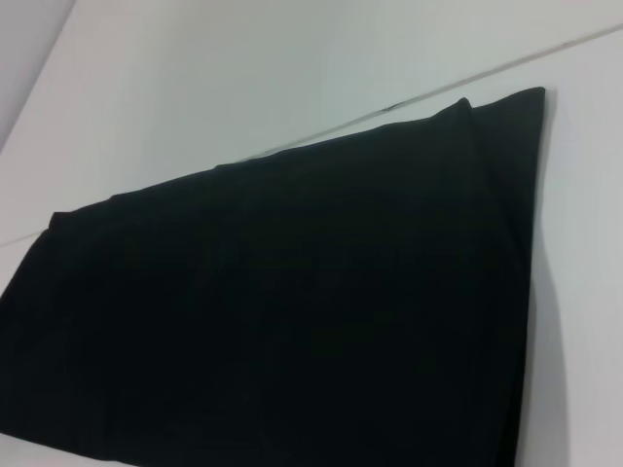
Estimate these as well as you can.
<question>need distance pixel x=265, y=39 to pixel x=211, y=418
In millimetres, please.</question>
<answer>372</answer>
<question>Compute the depth difference, pixel x=55, y=152 minus pixel x=169, y=216. In millimetres, please.</question>
<answer>257</answer>
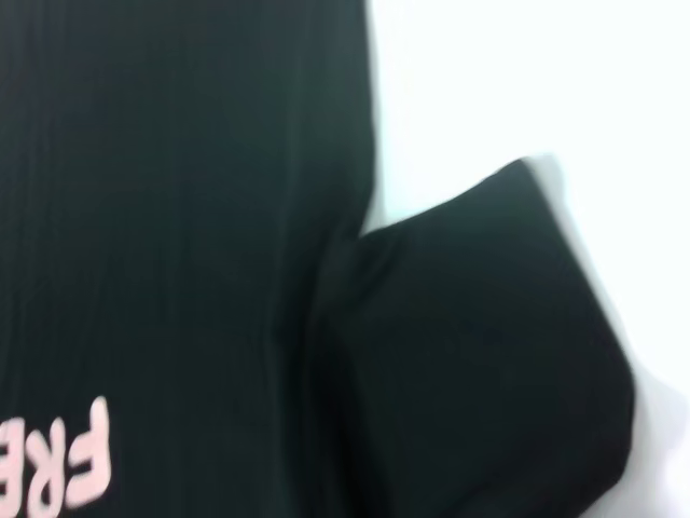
<question>need distance pixel x=331, y=380 to pixel x=182, y=42
In millimetres, please.</question>
<answer>230</answer>
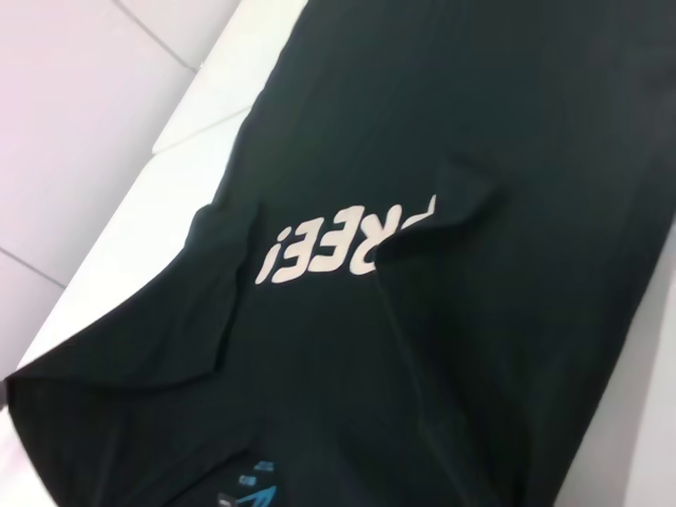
<question>need distance pixel x=590, y=412 to pixel x=491, y=208
In millimetres, please.</question>
<answer>130</answer>
